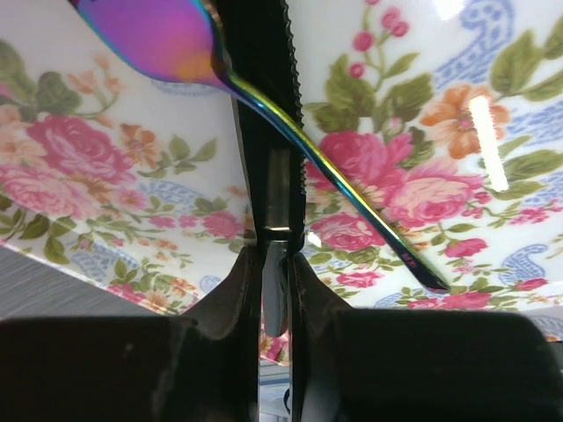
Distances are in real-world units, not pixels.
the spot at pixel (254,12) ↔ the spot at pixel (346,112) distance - 34 millimeters.
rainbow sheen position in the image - (352,202)
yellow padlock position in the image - Not visible.
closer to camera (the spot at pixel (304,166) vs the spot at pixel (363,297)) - The spot at pixel (304,166).
